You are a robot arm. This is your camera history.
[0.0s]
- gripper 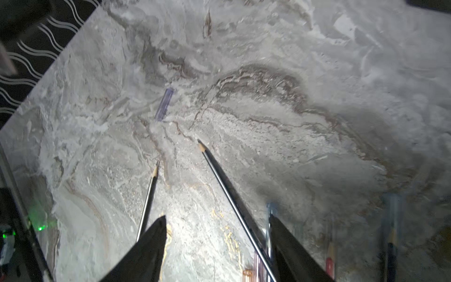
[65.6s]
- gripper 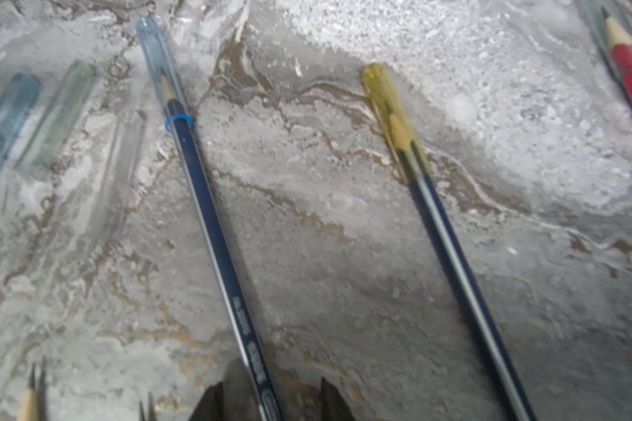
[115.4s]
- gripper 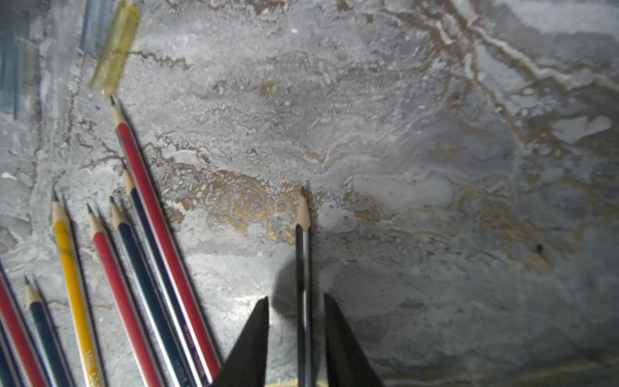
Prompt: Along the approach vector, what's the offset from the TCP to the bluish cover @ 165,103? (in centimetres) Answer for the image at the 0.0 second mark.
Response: 17.0

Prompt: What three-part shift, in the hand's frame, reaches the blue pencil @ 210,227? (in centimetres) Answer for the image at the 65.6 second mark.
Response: 2.3 to the left / 3.9 up / 3.6 forward

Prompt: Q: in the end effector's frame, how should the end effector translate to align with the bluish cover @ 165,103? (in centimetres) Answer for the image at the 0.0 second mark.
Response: 8.1 to the left / 2.5 up

